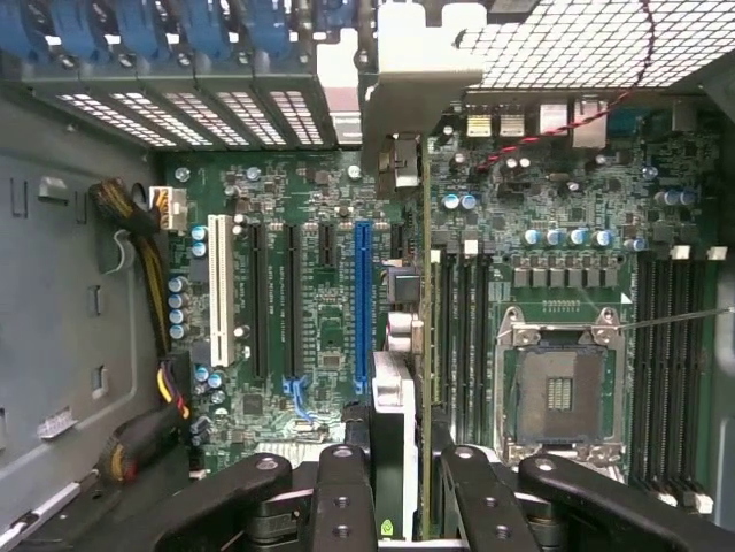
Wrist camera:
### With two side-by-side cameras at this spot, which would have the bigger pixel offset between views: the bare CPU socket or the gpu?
the gpu

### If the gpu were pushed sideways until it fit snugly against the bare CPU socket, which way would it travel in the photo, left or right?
right

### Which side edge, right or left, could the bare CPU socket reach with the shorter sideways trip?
right

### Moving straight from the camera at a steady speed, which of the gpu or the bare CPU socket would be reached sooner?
the gpu

